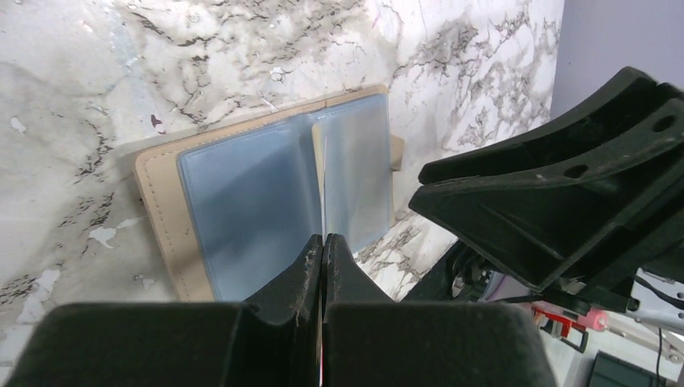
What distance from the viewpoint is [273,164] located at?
0.551 ft

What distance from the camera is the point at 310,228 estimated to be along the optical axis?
0.643 feet

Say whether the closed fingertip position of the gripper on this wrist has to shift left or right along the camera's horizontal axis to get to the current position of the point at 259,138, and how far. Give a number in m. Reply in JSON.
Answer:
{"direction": "left", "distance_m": 0.032}

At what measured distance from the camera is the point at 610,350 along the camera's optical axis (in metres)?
2.313

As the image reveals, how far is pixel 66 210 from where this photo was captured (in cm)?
11.8

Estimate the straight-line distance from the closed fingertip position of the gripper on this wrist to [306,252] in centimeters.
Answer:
3.2

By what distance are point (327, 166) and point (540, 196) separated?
0.108m

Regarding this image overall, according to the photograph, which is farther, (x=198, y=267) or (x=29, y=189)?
(x=198, y=267)

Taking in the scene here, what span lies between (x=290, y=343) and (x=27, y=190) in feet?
0.375

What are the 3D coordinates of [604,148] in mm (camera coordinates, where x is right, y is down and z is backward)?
(110, -21, -147)

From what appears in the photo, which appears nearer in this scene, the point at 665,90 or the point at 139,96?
the point at 139,96

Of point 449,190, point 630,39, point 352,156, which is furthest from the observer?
point 630,39

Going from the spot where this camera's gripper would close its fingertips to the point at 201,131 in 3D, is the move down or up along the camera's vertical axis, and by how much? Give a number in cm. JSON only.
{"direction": "up", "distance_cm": 4.7}

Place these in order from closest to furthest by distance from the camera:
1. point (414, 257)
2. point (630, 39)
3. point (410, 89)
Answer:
point (410, 89) → point (414, 257) → point (630, 39)

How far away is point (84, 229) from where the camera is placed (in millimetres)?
123

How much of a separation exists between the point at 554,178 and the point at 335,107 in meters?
0.113

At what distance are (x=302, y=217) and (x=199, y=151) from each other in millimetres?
67

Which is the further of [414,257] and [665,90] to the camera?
[414,257]

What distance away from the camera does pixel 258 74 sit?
0.161 meters

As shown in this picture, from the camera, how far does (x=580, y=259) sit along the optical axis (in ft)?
0.571

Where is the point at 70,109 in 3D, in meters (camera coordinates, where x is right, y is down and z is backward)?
(-0.090, -0.029, -0.113)

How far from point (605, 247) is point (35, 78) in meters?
0.235

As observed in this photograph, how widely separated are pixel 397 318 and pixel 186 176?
12.8cm

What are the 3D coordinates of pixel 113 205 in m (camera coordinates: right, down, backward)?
(-0.086, 0.003, -0.128)

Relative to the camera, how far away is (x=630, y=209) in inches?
5.59

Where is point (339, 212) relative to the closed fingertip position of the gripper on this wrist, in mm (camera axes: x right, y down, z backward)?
(3, -10, -60)

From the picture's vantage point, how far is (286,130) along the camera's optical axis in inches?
6.66
